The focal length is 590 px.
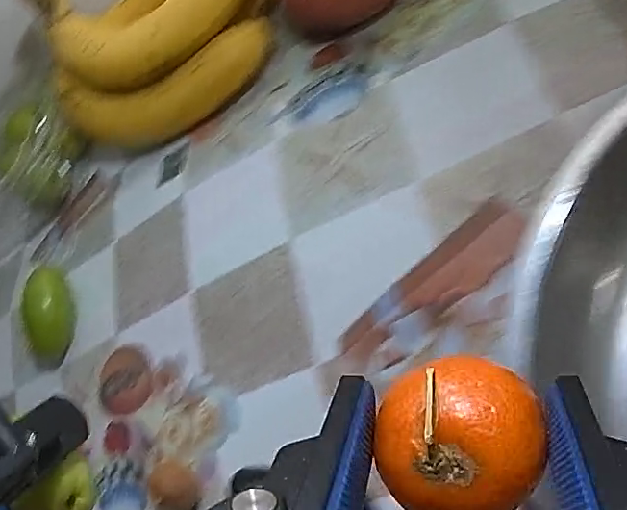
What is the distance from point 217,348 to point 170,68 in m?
0.17

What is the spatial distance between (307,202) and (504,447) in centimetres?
19.7

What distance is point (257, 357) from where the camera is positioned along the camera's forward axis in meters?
0.27

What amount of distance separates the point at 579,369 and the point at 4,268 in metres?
0.46

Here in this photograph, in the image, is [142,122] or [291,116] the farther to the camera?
[142,122]

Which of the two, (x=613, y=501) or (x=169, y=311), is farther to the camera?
(x=169, y=311)

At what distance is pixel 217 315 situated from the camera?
0.29 metres

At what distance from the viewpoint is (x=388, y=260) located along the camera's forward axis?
24.7cm

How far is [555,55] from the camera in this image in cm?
23.5

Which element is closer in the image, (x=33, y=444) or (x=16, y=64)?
(x=33, y=444)

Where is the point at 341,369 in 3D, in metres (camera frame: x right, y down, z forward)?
(0.011, 0.047, 0.244)

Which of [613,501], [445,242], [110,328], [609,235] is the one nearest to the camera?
[613,501]

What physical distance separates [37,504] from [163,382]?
0.14 metres

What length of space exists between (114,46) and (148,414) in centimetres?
21.3

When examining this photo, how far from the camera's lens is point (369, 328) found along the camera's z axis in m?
0.24

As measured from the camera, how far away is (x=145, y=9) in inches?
13.77

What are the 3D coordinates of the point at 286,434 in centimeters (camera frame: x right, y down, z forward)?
(-1.4, 7.8, 25.0)

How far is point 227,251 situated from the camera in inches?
11.92

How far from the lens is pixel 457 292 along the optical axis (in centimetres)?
22.6

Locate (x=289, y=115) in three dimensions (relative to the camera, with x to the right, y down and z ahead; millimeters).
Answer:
(-14, -74, 312)

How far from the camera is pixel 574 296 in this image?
18.2 cm

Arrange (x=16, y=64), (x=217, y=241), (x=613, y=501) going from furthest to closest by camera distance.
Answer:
(x=16, y=64) → (x=217, y=241) → (x=613, y=501)

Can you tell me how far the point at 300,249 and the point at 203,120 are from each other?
5.35 inches
